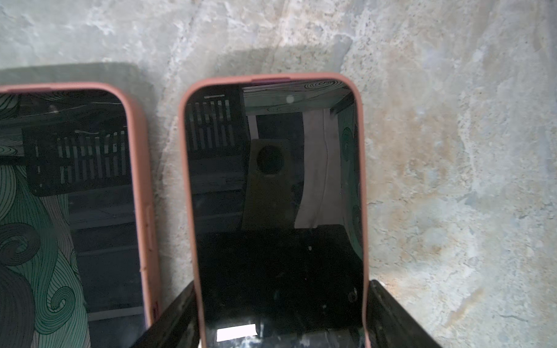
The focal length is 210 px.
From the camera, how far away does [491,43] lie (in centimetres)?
11.1

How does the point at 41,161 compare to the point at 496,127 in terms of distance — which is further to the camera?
the point at 496,127

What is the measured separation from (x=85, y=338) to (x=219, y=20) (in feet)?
0.46

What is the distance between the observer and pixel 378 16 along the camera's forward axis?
0.345ft

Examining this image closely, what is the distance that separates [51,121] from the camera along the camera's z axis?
81 mm

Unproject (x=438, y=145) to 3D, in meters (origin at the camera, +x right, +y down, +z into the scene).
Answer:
(0.086, -0.014, 0.109)

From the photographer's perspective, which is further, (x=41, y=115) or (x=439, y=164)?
(x=439, y=164)

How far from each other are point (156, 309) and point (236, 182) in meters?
0.06

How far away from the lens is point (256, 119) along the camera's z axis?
0.09 metres

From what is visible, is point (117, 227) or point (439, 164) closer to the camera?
point (117, 227)

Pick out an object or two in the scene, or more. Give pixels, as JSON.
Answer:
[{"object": "pink phone case", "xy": [362, 184]}]

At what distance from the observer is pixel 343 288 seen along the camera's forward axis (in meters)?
0.09

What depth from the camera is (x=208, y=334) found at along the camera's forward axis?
0.09 metres

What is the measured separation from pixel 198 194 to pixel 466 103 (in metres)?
0.14

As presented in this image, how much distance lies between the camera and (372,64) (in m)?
0.10

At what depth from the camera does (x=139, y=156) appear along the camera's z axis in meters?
0.08

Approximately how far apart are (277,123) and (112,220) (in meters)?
0.08

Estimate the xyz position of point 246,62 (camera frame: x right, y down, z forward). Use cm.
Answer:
(-1.5, -5.0, 9.9)
